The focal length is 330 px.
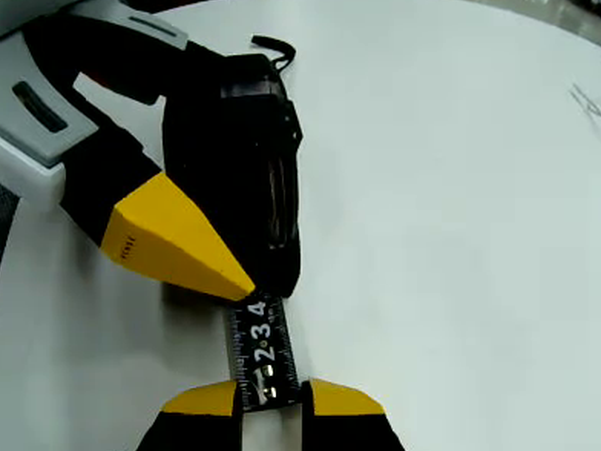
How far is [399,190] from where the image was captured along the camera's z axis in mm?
179

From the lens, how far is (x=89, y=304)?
0.143 meters

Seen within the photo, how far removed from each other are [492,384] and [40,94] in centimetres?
22.1

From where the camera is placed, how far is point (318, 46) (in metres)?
0.271

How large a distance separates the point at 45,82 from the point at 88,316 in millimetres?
119

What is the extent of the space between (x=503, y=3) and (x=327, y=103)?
13.471 feet

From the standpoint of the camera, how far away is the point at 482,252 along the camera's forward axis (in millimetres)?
158

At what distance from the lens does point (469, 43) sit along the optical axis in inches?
11.50

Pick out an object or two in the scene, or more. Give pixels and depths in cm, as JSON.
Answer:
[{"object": "case", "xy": [255, 181], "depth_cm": 10.9}]

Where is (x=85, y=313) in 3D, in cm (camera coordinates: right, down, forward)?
(-11.3, 4.8, 14.0)

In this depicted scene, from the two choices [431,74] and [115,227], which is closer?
[115,227]

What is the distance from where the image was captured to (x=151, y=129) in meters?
0.221

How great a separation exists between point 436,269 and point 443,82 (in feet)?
0.578

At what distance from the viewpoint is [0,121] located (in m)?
0.062

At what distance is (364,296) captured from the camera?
0.487ft

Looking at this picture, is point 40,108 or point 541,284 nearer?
point 40,108

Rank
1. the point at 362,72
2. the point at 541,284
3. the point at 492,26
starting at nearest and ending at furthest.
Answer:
the point at 541,284, the point at 362,72, the point at 492,26

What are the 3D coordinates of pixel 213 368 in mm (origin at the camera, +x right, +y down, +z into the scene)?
(-37, 64, 130)
